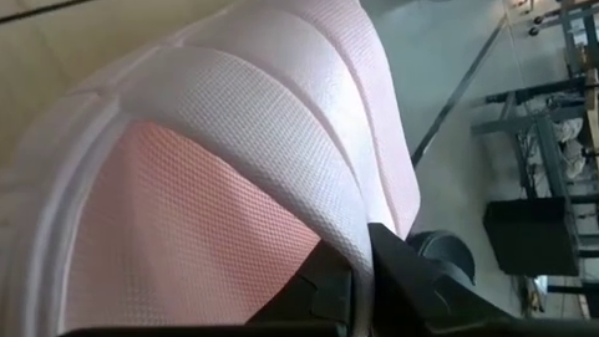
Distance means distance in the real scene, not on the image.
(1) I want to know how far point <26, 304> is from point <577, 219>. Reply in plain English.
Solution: The Euclidean distance from point <26, 304> to point <577, 219> measures 404.5 centimeters.
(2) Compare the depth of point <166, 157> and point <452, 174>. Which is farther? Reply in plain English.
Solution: Comparing point <452, 174> and point <166, 157>, the more distant object is point <452, 174>.
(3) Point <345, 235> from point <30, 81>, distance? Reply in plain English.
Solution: The segment joining point <345, 235> and point <30, 81> has a length of 15.8 centimeters.
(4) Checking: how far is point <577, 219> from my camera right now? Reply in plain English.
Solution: Seen from the camera, point <577, 219> lies at a depth of 328.8 centimeters.
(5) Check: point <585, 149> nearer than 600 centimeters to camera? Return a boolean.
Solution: True
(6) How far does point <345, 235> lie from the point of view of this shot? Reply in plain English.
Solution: Point <345, 235> sits 8.4 centimeters from the camera.
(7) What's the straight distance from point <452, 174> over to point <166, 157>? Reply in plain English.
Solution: The direct distance between point <452, 174> and point <166, 157> works out to 308.2 centimeters.
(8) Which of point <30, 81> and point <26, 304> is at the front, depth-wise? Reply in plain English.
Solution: Weighing point <30, 81> against point <26, 304> for camera distance, the nearer is point <26, 304>.
